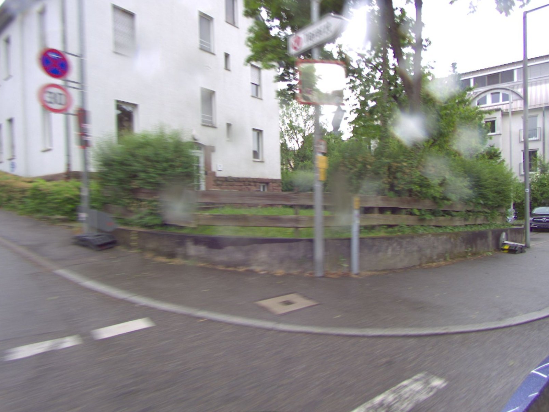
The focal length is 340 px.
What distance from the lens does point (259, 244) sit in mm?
6039

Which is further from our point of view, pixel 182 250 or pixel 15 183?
pixel 15 183

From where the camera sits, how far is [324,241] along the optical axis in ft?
19.6

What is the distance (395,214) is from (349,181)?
129 centimetres

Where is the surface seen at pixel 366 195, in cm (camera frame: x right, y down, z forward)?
(199, -21, 735)

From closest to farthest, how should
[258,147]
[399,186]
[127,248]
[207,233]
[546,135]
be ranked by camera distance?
[207,233]
[127,248]
[399,186]
[258,147]
[546,135]

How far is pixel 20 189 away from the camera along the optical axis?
10.1 m

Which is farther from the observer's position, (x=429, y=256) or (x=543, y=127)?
(x=543, y=127)

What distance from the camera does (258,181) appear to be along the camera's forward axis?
58.2 ft

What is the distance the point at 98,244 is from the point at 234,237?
9.15 ft

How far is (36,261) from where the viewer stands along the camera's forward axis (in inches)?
223

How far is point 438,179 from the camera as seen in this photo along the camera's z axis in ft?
26.5

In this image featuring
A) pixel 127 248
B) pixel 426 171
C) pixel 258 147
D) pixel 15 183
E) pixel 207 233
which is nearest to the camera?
pixel 207 233

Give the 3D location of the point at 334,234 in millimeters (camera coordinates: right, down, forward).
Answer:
(1201, 540, 6833)

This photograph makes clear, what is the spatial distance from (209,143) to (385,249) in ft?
34.3

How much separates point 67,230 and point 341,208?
6425mm

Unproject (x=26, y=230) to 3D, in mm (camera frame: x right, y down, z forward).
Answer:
(-5602, 543, 7612)

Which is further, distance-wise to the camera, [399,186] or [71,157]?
[71,157]

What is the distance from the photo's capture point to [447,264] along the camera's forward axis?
26.0 ft

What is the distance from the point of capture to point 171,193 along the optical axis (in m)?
6.81

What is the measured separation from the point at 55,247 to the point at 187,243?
8.44ft

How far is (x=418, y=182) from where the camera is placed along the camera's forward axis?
8154mm

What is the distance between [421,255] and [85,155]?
7.30 meters
